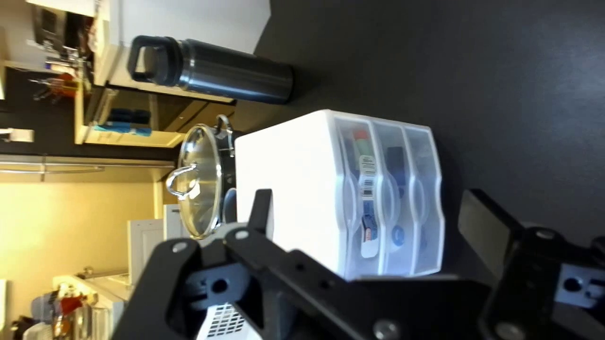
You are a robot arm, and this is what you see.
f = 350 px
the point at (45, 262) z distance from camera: 311 centimetres
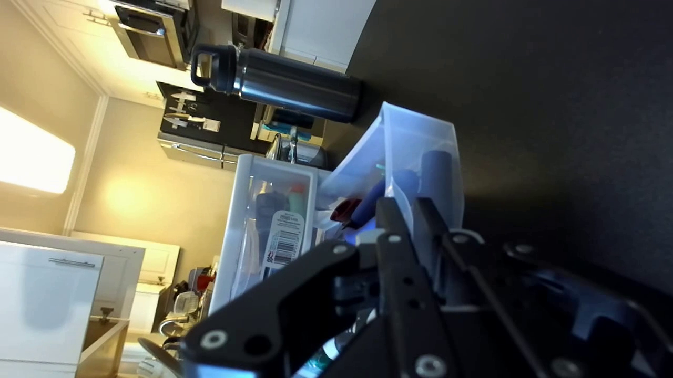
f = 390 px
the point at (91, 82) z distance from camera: 356 centimetres
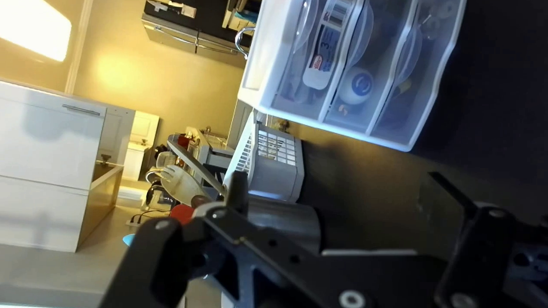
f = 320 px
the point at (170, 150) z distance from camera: 314 centimetres
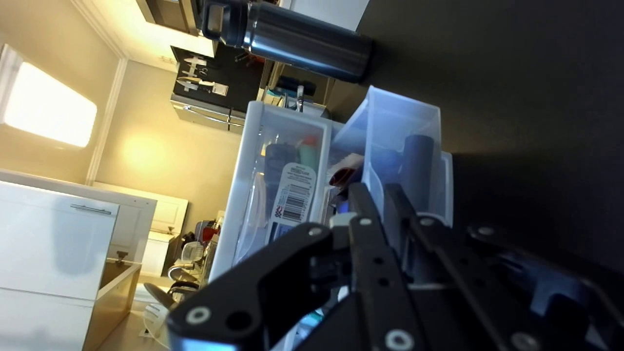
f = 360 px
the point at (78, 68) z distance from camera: 313 centimetres
